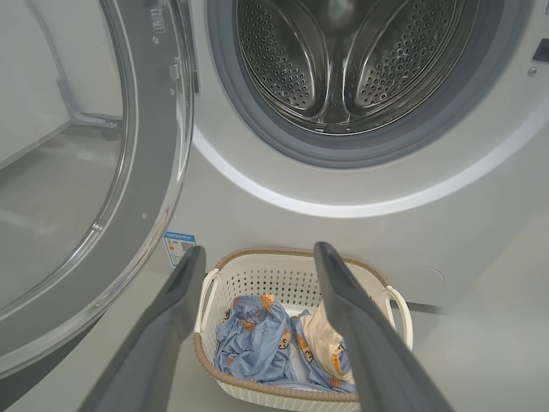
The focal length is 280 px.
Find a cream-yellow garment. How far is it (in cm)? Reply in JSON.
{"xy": [323, 339], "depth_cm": 41.5}
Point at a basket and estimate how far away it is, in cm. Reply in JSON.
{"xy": [257, 270], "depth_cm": 51.1}
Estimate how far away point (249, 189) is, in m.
0.436
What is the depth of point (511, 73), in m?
0.301
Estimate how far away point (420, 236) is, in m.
0.435
